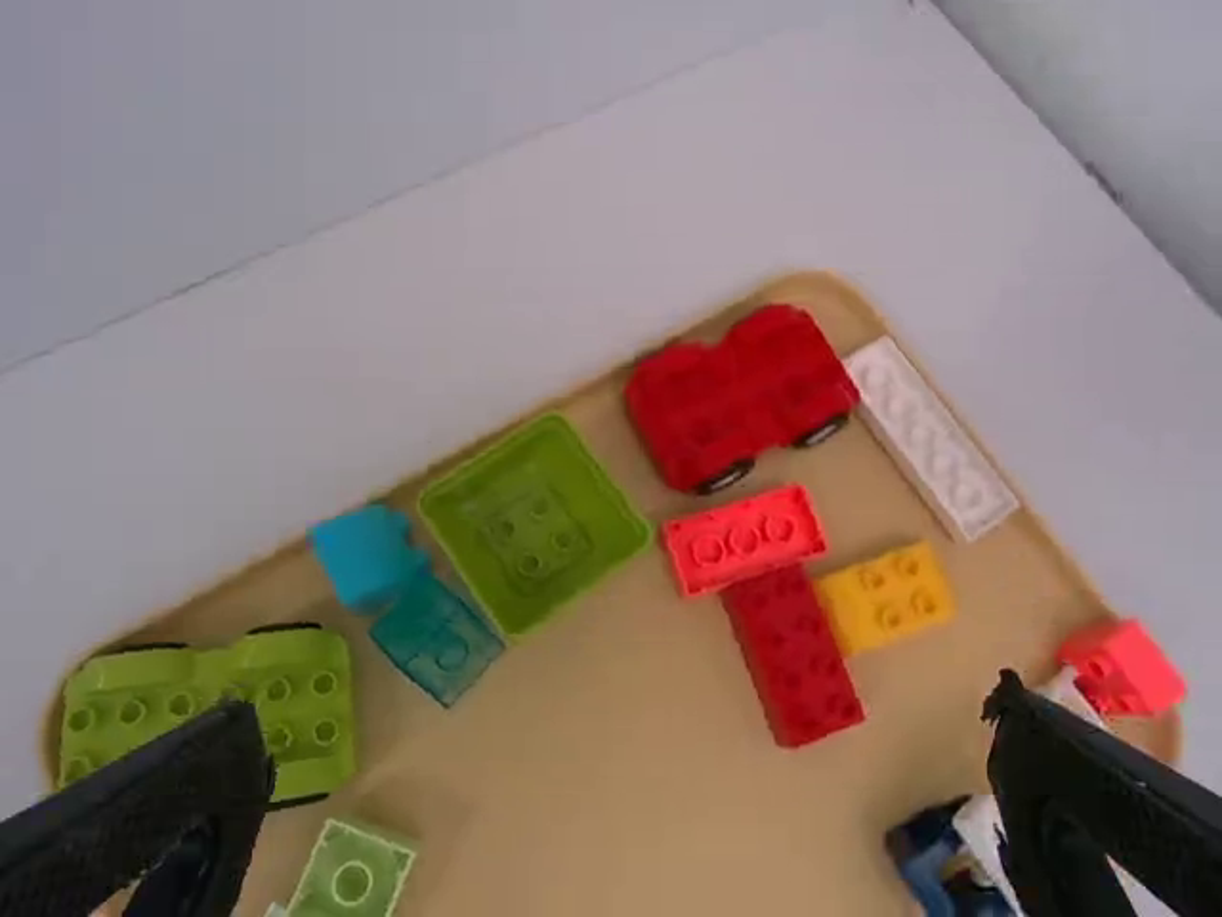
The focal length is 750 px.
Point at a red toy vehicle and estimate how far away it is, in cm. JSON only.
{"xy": [770, 386], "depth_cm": 31.8}
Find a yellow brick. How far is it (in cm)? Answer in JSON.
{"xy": [881, 600], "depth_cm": 29.9}
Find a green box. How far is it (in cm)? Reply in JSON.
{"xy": [531, 524], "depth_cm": 29.5}
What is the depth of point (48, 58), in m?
0.224
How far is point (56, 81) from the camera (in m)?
0.230
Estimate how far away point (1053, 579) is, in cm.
33.1
